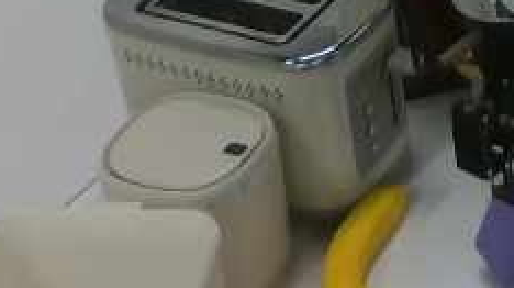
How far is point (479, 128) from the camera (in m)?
0.94
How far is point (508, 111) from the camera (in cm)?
96.5
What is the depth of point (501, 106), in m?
0.96
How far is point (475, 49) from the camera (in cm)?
95.0
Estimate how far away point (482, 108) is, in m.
0.95
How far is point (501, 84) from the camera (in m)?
0.95
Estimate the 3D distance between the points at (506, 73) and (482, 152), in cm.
6.0
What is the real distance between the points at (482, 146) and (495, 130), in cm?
3.4
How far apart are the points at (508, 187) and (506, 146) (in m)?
0.04
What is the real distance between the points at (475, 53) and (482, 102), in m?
0.04
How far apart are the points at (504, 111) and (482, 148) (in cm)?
3.2
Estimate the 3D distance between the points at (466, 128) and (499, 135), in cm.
3.9
